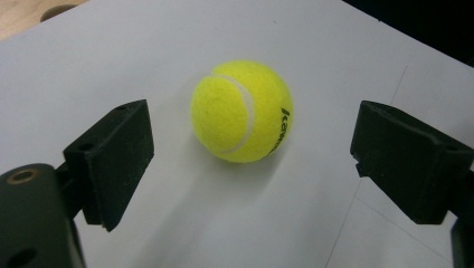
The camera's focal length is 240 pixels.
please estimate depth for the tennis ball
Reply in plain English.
0.131 metres, roughly.
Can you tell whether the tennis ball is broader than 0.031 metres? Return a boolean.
true
